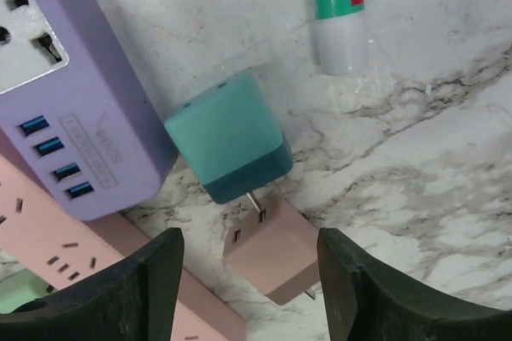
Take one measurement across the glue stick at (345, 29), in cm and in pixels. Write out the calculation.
True size ≈ 2.0 cm
Endpoints: (314, 30), (366, 29)
Size in the image = √((366 - 314)² + (30 - 29)²) = 52 px
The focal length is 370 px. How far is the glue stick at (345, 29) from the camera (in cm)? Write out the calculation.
Distance = focal length × true size / size in the image = 370 × 2.0 / 52 = 14.2 cm
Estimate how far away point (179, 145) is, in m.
0.155
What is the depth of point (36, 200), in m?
0.161
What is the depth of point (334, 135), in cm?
18.0
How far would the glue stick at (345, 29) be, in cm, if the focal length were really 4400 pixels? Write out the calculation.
Distance = focal length × true size / size in the image = 4400 × 2.0 / 52 = 169.2 cm
